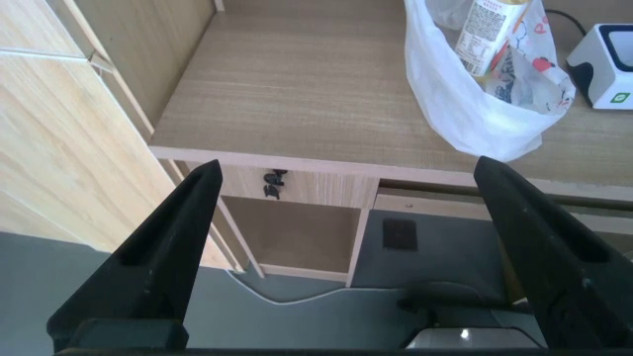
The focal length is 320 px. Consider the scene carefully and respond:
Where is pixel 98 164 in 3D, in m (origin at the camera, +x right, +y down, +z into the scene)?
(-0.370, -0.037, 0.563)

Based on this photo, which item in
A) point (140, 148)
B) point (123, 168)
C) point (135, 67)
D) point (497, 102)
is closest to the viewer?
point (497, 102)

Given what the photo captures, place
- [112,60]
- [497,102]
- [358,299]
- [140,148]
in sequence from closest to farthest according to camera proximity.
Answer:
[497,102]
[112,60]
[140,148]
[358,299]

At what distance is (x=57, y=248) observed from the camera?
3.772 ft

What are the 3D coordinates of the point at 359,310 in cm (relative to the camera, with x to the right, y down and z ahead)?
(14.0, 38.5, 102.2)

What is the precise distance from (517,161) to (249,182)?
37.3cm

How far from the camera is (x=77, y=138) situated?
0.507 metres

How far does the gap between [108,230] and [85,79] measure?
58.3 cm

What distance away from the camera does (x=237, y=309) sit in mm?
1027

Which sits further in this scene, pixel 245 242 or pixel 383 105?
pixel 245 242

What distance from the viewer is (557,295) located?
0.084m

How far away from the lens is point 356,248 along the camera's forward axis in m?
0.750

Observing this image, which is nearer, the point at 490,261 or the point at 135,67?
the point at 135,67

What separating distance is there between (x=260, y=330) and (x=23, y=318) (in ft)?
2.442

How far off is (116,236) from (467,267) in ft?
3.491

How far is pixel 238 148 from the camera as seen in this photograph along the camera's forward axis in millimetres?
432

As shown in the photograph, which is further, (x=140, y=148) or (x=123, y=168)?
(x=123, y=168)

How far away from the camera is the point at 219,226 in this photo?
800mm

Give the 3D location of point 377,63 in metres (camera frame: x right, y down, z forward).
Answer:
(0.101, -0.196, 0.527)

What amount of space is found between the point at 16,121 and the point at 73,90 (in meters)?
0.163

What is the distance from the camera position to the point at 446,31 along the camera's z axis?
0.562 metres

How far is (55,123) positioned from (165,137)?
0.182m

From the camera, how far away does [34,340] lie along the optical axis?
100.4cm
